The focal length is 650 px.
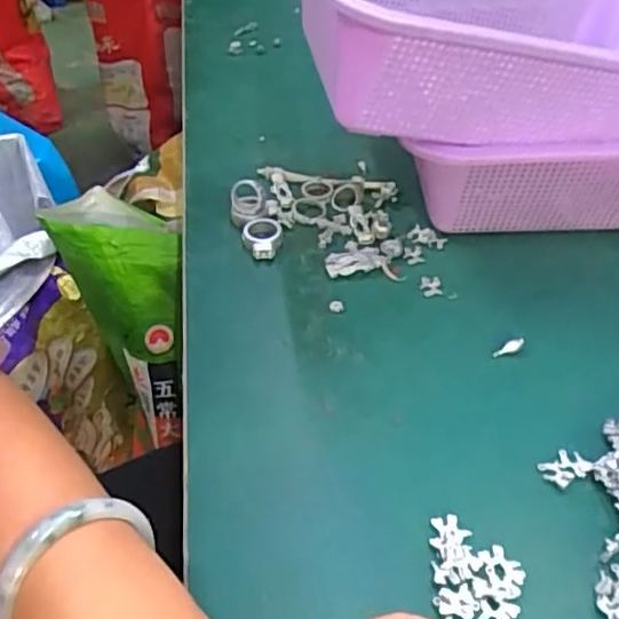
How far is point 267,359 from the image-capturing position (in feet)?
1.191

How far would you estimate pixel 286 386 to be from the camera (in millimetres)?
353

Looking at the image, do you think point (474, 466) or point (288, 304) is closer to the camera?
point (474, 466)

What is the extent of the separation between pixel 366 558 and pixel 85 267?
439 millimetres

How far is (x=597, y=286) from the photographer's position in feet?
1.334

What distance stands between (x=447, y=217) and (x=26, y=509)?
0.988ft

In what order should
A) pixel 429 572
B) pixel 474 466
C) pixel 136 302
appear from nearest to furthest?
pixel 429 572 < pixel 474 466 < pixel 136 302

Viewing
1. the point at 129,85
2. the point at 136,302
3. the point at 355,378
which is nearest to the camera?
the point at 355,378

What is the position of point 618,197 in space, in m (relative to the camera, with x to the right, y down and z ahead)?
(0.190, -0.069, 0.414)

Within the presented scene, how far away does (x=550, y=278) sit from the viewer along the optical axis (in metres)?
0.413

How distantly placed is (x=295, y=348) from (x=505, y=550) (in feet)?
0.493

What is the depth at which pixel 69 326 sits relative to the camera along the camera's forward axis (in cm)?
84.9

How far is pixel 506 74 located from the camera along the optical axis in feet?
1.090

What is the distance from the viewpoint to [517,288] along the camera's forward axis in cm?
40.3

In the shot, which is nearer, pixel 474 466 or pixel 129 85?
pixel 474 466

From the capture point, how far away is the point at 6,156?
0.874m

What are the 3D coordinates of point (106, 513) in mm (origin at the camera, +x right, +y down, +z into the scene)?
(-80, 80, 250)

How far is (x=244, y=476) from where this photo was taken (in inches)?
12.26

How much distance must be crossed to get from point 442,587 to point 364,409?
0.099 meters

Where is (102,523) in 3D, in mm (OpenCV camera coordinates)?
(-80, 83, 246)

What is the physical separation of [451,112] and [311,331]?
141mm

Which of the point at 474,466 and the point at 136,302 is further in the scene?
the point at 136,302

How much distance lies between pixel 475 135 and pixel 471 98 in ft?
0.086
